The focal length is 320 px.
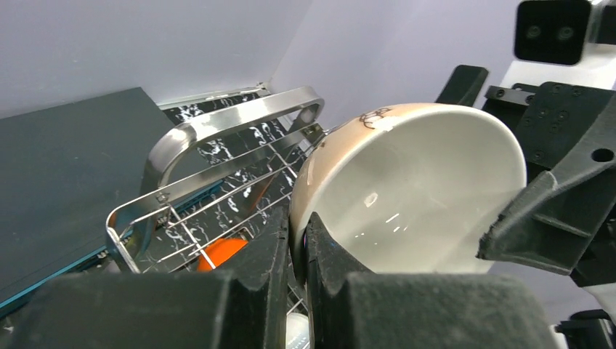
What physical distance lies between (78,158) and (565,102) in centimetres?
66.0

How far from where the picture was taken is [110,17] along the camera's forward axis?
0.540 m

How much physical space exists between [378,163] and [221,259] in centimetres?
37.5

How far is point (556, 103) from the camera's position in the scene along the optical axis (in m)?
0.190

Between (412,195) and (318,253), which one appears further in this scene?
(412,195)

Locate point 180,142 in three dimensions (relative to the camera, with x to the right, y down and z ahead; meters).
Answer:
(-0.086, -0.025, 0.222)

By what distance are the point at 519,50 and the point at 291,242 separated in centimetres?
21.5

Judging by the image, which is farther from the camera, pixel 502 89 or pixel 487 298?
pixel 502 89

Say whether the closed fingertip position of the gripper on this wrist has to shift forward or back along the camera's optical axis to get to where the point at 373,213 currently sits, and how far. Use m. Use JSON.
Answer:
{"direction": "forward", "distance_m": 0.035}

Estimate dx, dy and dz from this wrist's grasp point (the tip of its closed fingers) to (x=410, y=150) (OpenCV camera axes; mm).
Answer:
(59, -32, 17)

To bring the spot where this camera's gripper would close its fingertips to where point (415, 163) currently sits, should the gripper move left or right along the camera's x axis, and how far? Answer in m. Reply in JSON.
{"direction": "right", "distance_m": 0.064}

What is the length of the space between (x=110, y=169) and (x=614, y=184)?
2.126ft

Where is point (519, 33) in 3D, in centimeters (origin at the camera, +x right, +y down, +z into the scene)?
(14.8, -9.8, 21.2)

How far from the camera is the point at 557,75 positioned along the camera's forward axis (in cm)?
21.0

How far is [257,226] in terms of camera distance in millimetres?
692

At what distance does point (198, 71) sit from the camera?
0.776 metres

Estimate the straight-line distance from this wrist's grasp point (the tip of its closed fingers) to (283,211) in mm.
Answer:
14

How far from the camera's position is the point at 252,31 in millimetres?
780

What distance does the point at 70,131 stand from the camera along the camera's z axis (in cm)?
56.6

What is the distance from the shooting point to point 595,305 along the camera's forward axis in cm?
61.8

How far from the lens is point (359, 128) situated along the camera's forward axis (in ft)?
0.407

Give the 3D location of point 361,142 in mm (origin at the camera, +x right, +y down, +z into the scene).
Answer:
(21, -13, 114)

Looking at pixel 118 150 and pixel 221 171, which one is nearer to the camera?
pixel 221 171

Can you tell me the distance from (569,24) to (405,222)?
157mm

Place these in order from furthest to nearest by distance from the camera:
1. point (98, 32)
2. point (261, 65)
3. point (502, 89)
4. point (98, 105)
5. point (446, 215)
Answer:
point (261, 65) > point (98, 105) > point (98, 32) > point (502, 89) > point (446, 215)

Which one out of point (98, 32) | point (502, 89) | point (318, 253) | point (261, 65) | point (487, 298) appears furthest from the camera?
point (261, 65)

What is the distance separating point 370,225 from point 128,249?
6.30 inches
